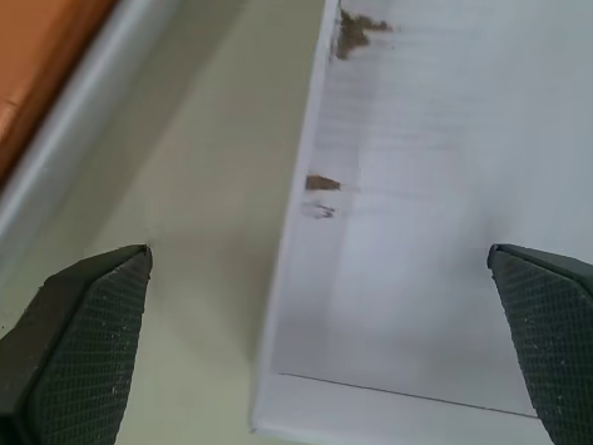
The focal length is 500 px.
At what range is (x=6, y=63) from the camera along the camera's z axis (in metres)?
0.074

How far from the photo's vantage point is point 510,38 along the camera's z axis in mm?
106

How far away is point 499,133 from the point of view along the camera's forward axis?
10.9 centimetres

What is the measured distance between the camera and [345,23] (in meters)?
0.102

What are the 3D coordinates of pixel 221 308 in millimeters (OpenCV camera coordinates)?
(-16, 19, 108)

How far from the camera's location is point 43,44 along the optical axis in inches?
2.93

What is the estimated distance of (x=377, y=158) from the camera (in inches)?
4.24

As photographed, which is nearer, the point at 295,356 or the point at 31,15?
the point at 31,15

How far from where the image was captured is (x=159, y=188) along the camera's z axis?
10.4 cm

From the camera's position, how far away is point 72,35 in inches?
2.99

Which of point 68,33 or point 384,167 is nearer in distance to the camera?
point 68,33

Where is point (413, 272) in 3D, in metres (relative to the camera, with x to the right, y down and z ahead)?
(0.026, 0.011, 0.111)

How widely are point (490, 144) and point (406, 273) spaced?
3.4cm

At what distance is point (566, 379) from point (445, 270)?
0.038m

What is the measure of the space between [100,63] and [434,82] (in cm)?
6.7

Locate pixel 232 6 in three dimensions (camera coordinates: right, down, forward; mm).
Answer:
(-13, -44, 100)

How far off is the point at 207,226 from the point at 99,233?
2.3 centimetres

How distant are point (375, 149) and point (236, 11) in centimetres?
4.1

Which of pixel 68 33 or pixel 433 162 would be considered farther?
pixel 433 162

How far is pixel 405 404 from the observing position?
11.0 cm

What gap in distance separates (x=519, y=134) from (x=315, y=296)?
5.7 centimetres
